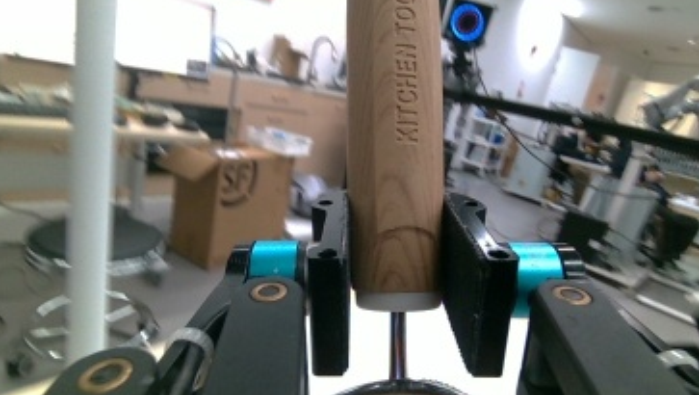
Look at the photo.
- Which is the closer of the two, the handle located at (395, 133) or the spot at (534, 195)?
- The handle located at (395, 133).
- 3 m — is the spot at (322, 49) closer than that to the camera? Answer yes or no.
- No.
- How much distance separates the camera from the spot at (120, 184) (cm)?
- 184.5 cm.
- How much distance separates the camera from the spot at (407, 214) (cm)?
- 8.5 cm.
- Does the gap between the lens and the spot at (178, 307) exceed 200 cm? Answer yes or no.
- No.
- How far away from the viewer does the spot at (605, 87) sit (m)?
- 5.081 m.
